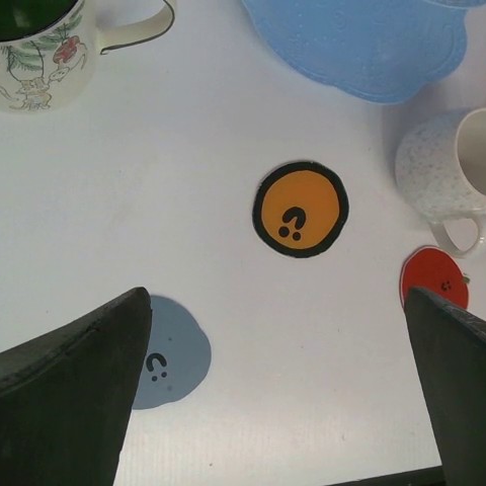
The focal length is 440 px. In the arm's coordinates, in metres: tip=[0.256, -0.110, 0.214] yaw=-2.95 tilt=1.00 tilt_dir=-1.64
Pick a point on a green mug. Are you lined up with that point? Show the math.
Green mug: pixel (16, 50)
Where the gripper would land if lowered vertically: (184, 285)
Error right in the image: about -0.101 m
Error up in the image: about 0.121 m
Image right, in the arm's axes = (cos(yaw), sin(yaw)) = (cos(-2.95), sin(-2.95)) = (-0.982, -0.190)
Image up, in the arm's axes = (-sin(yaw), cos(yaw)) = (0.190, -0.982)
Move = error right * image right + error up * image up = -0.101 * (-0.982, -0.190) + 0.121 * (0.190, -0.982) = (0.122, -0.100) m
Target = tip + move = (0.256, -0.110) + (0.122, -0.100) = (0.378, -0.210) m
Distance to move = sqrt(0.122^2 + (-0.100)^2) = 0.158 m
Lined up (within 0.02 m)? 0.158 >= 0.02, so no
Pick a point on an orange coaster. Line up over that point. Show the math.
Orange coaster: pixel (430, 268)
Where the gripper would land if lowered vertically: (184, 285)
Error right in the image: about 0.238 m
Error up in the image: about 0.013 m
Image right, in the arm's axes = (cos(yaw), sin(yaw)) = (cos(-2.95), sin(-2.95)) = (-0.982, -0.190)
Image up, in the arm's axes = (-sin(yaw), cos(yaw)) = (0.190, -0.982)
Move = error right * image right + error up * image up = 0.238 * (-0.982, -0.190) + 0.013 * (0.190, -0.982) = (-0.231, -0.058) m
Target = tip + move = (0.256, -0.110) + (-0.231, -0.058) = (0.025, -0.168) m
Distance to move = sqrt((-0.231)^2 + (-0.058)^2) = 0.238 m
Already lined up (within 0.02 m)? 0.238 >= 0.02, so no
